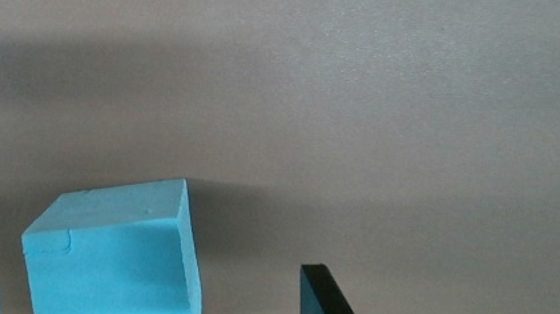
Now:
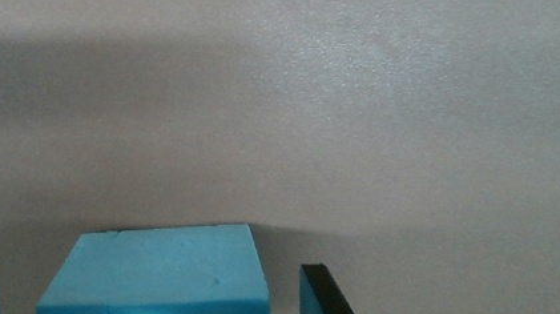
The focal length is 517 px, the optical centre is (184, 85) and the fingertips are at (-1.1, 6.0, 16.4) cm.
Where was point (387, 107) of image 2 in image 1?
[301, 93]
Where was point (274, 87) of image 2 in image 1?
[215, 77]
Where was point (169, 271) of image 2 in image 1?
[116, 209]
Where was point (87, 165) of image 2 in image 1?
[73, 138]
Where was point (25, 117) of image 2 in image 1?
[28, 101]
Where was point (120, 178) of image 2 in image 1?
[98, 148]
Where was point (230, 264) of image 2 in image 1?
[160, 201]
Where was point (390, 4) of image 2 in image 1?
[303, 14]
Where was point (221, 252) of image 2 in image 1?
[157, 195]
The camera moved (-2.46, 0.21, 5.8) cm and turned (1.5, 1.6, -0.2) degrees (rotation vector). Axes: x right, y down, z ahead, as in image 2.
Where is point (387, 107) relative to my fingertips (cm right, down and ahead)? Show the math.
Same point in image 1: (301, 93)
Lens distortion: small
Corrected for the turn = (301, 93) rotated by (-1.5, -1.6, 0.2) degrees = (286, 107)
Parallax in x = 286 - 387 = -101 px
Pixels from centre = 286 - 184 = 102 px
Depth = (focal length · move right - pixels from centre · move ahead) / parallax = (517 · (-2.46) - 102 · 5.8) / (-101) = (-1271.82 - 591.6) / (-101) = -1863.42 / (-101) = 18.4 cm
Right of the camera = (x - centre x) · depth / focal length = (387 - 184) · 18.4 / 517 = 7.2 cm
Down from the camera = (y - centre y) · depth / focal length = (107 - 85) · 18.4 / 517 = 0.8 cm
Offset = (right, down, depth) - fingertips = (7.2, 0.8, 18.4) - (-1.1, 6.0, 16.4) = (8.3, -5.2, 2.0) cm
Between the fingers? no
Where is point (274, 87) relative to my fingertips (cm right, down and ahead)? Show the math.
Same point in image 1: (215, 77)
Lens distortion: small
Corrected for the turn = (215, 77) rotated by (-1.5, -1.6, 0.2) degrees = (201, 91)
Parallax in x = 201 - 274 = -73 px
Pixels from centre = 201 - 184 = 17 px
Depth = (focal length · move right - pixels from centre · move ahead) / parallax = (517 · (-2.46) - 17 · 5.8) / (-73) = (-1271.82 - 98.6) / (-73) = -1370.42 / (-73) = 18.8 cm
Right of the camera = (x - centre x) · depth / focal length = (274 - 184) · 18.8 / 517 = 3.3 cm
Down from the camera = (y - centre y) · depth / focal length = (87 - 85) · 18.8 / 517 = 0.1 cm
Offset = (right, down, depth) - fingertips = (3.3, 0.1, 18.8) - (-1.1, 6.0, 16.4) = (4.4, -5.9, 2.4) cm
Between the fingers? no
